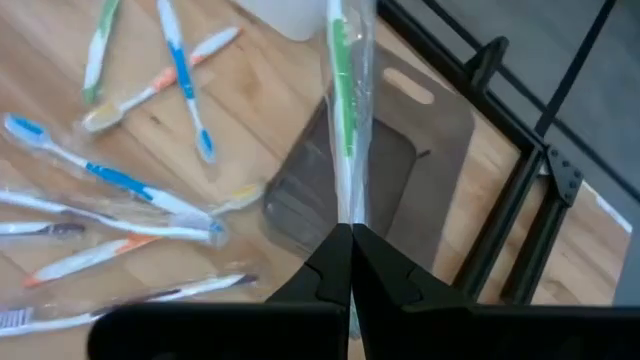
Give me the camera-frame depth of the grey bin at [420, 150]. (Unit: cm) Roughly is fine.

About 37 centimetres

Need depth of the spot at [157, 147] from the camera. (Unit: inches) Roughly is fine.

About 11 inches

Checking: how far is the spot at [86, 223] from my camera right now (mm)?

About 252 millimetres

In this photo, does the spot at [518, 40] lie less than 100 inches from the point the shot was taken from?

Yes

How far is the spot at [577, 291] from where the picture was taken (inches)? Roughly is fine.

About 15 inches

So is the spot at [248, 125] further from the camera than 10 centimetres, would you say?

Yes

